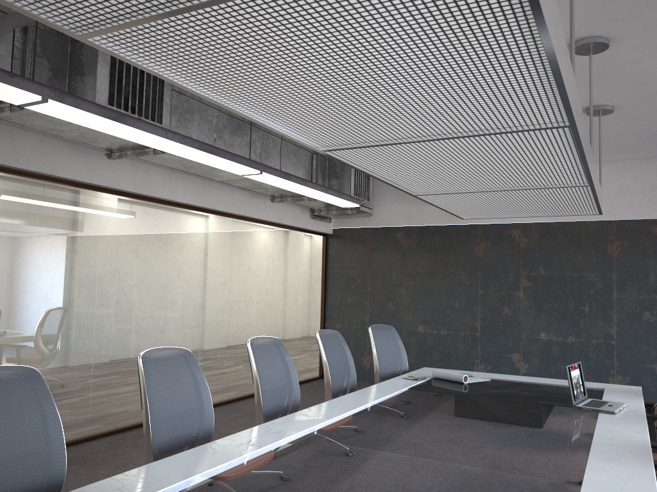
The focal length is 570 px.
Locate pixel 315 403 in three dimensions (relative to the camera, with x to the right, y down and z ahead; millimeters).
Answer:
(-173, 2070, 7479)

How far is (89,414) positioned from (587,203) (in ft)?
16.4

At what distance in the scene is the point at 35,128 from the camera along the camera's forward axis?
437 centimetres

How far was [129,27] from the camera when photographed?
5.73 feet

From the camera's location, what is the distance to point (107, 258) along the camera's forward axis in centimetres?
565

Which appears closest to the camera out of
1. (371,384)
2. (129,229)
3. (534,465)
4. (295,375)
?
(534,465)

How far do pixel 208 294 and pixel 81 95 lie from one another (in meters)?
3.47

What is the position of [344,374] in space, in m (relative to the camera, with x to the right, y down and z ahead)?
(0.13, 1.06, 4.68)

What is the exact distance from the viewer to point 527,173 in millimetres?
3811

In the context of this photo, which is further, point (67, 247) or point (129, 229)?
point (129, 229)

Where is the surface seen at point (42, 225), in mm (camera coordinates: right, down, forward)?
(-2524, -184, 5024)

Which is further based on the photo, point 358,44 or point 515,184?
point 515,184

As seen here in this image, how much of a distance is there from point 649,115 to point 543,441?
427 cm

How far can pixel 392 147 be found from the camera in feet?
10.5

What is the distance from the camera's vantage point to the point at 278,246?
332 inches

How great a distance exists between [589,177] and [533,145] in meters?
0.95

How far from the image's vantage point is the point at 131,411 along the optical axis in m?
5.89

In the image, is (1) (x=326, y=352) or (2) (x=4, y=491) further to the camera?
(1) (x=326, y=352)

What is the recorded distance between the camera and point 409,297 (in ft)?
29.5

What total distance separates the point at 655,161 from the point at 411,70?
6.81 meters

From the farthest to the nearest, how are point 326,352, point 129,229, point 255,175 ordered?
point 129,229 → point 255,175 → point 326,352

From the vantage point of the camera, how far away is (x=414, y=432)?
120 inches

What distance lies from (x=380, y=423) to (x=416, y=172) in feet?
5.47
